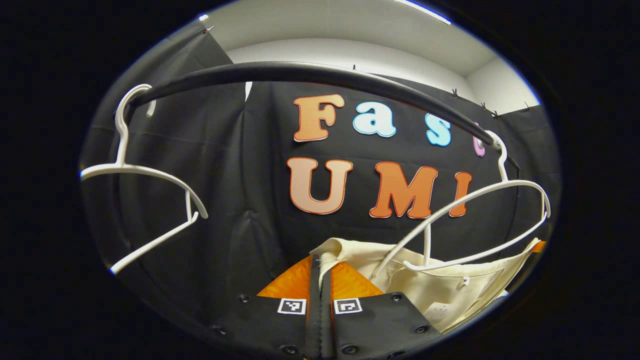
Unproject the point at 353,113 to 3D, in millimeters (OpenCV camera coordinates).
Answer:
(142, -321, 585)

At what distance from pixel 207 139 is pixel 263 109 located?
0.305m

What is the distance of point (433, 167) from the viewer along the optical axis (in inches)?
21.32

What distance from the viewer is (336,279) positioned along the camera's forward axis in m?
0.096

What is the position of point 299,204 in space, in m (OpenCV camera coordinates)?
(-0.077, 0.097, 0.615)

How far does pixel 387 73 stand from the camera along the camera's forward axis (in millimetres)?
597

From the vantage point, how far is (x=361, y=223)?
614 millimetres

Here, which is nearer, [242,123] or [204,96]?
[204,96]

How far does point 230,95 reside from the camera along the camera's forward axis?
0.489 m

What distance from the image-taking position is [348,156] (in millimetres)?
576

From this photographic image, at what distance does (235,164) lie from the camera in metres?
0.549

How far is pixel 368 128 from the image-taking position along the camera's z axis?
0.562m

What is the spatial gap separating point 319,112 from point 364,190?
0.395 meters

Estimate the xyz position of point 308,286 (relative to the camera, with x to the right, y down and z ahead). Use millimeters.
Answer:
(-7, 79, 86)

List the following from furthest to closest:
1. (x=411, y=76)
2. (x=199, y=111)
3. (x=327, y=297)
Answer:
(x=411, y=76) > (x=199, y=111) > (x=327, y=297)

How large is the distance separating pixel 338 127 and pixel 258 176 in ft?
1.281

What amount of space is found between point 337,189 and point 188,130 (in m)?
0.568

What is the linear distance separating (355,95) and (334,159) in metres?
0.352

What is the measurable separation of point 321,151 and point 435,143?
49.2 centimetres

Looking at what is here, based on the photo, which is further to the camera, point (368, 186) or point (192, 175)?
point (368, 186)

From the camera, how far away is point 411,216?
57.3 cm

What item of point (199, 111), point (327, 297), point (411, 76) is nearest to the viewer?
point (327, 297)

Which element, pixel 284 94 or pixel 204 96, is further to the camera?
pixel 284 94
